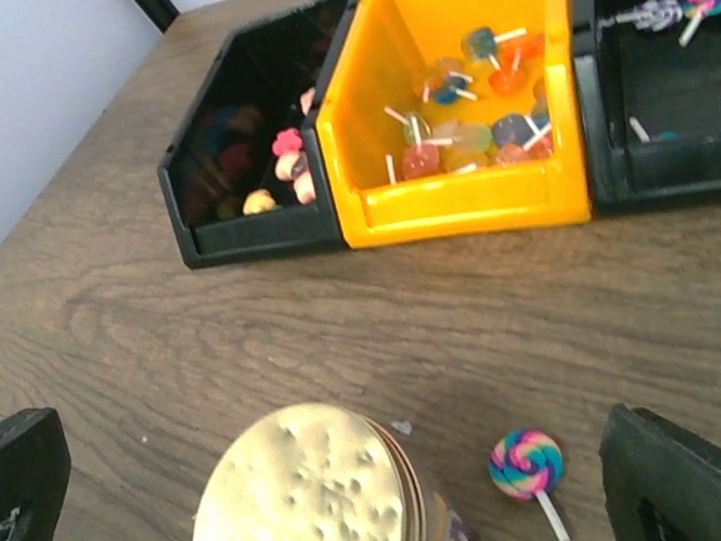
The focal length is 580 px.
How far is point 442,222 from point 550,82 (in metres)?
0.078

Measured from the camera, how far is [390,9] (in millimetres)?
356

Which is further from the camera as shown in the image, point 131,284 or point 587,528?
point 131,284

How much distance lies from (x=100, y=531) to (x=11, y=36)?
1.949 feet

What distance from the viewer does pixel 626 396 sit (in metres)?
0.232

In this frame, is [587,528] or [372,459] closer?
[372,459]

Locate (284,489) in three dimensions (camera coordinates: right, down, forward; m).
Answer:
(-0.026, 0.074, 0.199)

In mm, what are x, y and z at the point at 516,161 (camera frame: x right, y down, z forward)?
(82, -58, 309)

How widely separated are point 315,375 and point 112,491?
0.460 ft

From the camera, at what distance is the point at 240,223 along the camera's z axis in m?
0.338

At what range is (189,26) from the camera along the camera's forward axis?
0.706 m

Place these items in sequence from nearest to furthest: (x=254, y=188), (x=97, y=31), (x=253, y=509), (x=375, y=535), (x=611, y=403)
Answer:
(x=375, y=535) < (x=253, y=509) < (x=611, y=403) < (x=254, y=188) < (x=97, y=31)

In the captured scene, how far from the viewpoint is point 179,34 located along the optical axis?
2.316ft

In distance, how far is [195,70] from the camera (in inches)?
24.18

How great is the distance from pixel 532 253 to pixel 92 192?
0.455 meters

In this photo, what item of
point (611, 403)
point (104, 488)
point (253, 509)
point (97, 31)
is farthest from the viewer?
point (97, 31)

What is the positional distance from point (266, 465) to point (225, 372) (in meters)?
0.140

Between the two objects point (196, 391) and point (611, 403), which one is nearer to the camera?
point (611, 403)

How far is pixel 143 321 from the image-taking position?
40.3 centimetres

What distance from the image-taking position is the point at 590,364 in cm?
24.4

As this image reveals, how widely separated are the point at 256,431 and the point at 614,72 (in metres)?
0.235

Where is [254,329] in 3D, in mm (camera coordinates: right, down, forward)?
(-64, 35, 348)

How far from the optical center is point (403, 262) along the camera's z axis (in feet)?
1.055
